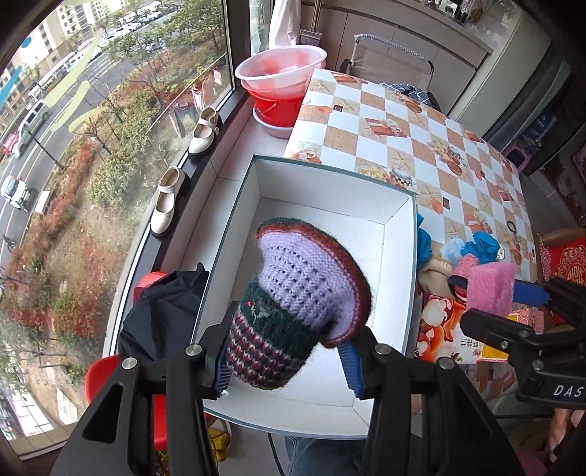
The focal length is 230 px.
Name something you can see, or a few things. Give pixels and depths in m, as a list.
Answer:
- white box (397, 234): 0.272 m
- knitted hat (299, 304): 0.076 m

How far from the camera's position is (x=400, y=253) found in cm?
25.5

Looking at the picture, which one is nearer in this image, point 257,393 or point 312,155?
point 257,393

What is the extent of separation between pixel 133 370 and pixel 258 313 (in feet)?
0.175

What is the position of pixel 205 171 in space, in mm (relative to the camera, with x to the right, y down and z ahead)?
(-342, -328, 858)

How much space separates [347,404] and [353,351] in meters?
0.250

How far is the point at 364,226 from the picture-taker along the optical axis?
33.1cm

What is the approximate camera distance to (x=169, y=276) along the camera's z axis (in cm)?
49.0

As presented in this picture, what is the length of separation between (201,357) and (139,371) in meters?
0.025

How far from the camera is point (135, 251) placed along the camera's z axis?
0.664 meters

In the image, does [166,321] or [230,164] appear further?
[230,164]

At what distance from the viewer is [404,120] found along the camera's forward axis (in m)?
0.435

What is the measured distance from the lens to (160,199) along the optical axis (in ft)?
2.152

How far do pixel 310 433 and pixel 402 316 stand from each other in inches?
6.05

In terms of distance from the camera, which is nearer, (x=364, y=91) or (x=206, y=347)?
(x=206, y=347)

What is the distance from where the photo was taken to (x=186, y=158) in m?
0.783

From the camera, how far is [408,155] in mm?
398

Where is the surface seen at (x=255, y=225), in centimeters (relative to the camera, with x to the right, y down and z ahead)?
(-4.7, -3.6, 32.3)
